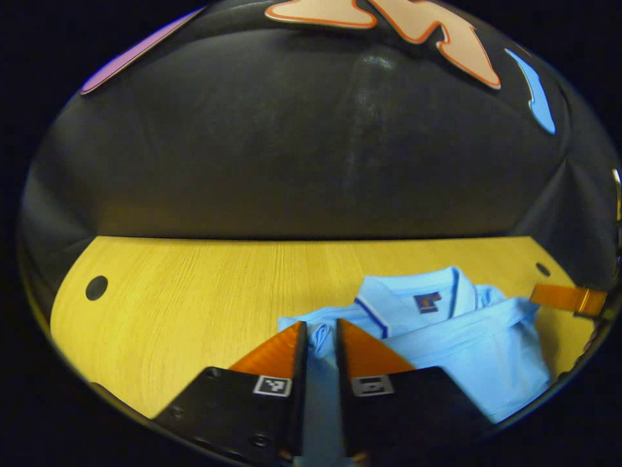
The light blue polo shirt at (468, 353) and the wooden table at (195, 298): which one is nearer to the camera? Tell me briefly.
The light blue polo shirt, it seems.
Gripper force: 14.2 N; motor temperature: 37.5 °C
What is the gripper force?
The gripper force is 14.2 N.
Tell me the distance between the camera and the black cloth wall at (312, 156). Tell me briefly.
Depth: 7.9 in.
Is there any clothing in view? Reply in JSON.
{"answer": true}
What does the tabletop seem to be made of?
It seems to be made of wood or a wood-look laminate.
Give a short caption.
Gripper holding a light blue shirt
Can you tell me whether the collar at (422, 295) or the spot at pixel (311, 237) is closer to the camera? Tell me briefly.
the collar at (422, 295)
